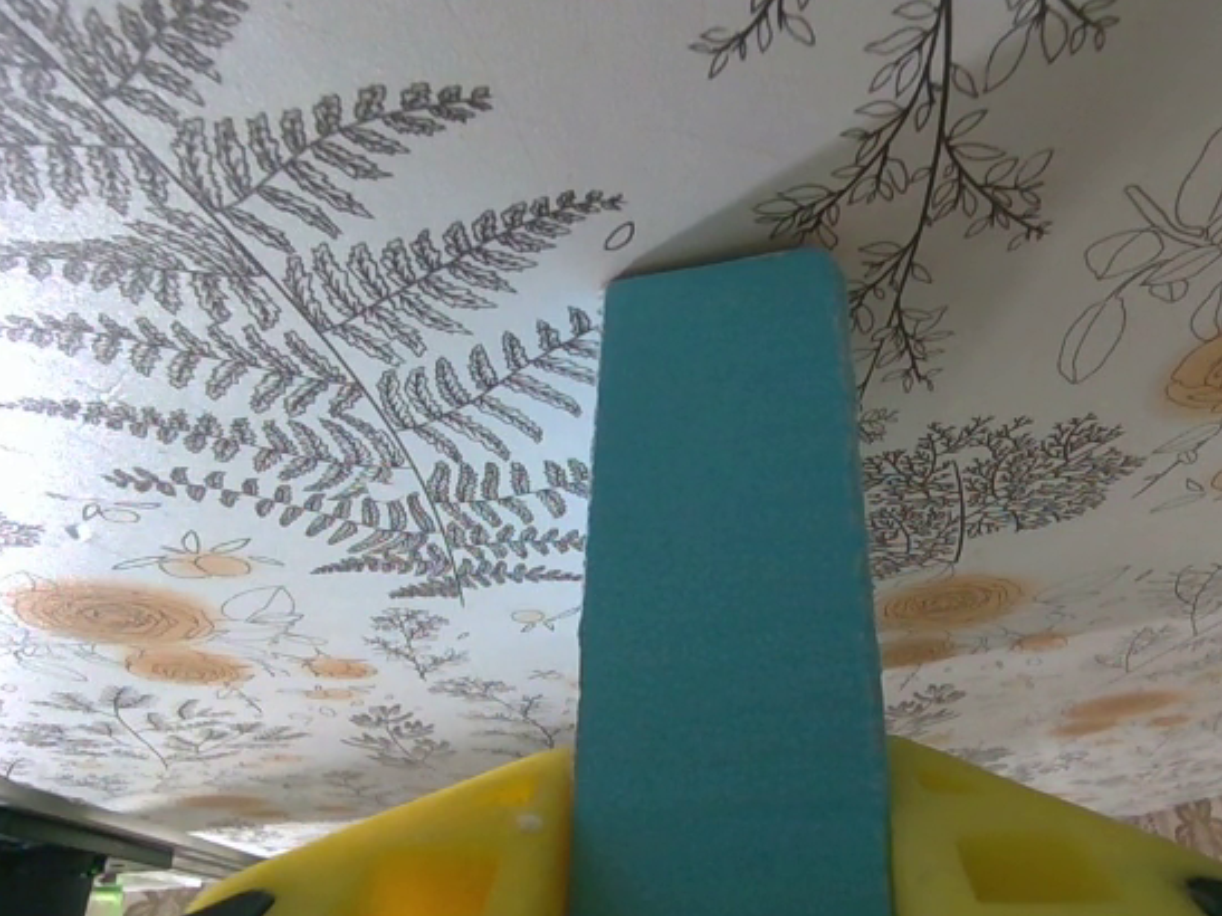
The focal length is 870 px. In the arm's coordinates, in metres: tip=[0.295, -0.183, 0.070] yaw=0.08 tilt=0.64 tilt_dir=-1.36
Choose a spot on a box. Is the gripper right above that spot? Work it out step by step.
Box: pixel (722, 602)
Spot straight below the gripper: (681, 349)
Gap right in the image: about 0.001 m
Gap up in the image: about 0.018 m (as if seen from straight overhead; perspective puts the point's pixel below the landing spot)
Image right, in the arm's axes = (cos(yaw), sin(yaw)) = (cos(0.08), sin(0.08)) = (0.997, 0.080)
Image up, in the arm's axes = (-sin(yaw), cos(yaw)) = (-0.080, 0.997)
Move = gap right * image right + gap up * image up = 0.001 * (0.997, 0.080) + 0.018 * (-0.080, 0.997) = (0.000, 0.018) m
Target = tip + move = (0.295, -0.183) + (0.000, 0.018) = (0.295, -0.165) m
Distance to move = sqrt(0.000^2 + 0.018^2) = 0.018 m
Lined up (within 0.02 m)? 0.018 < 0.02, so yes
